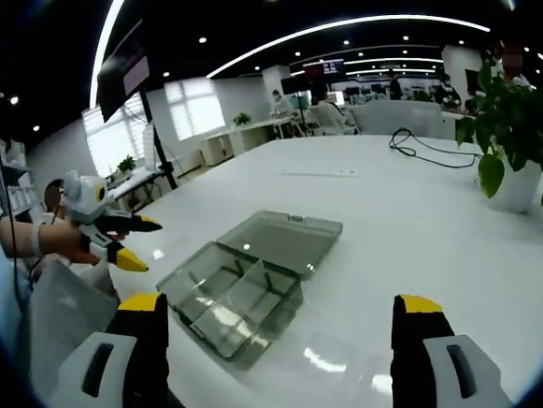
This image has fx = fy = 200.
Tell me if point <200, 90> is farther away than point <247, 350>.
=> yes
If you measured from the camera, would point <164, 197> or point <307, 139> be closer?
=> point <164, 197>
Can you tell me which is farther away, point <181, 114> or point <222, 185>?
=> point <181, 114>
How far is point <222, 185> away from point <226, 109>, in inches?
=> 217.2 inches
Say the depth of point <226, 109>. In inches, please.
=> 209.9 inches
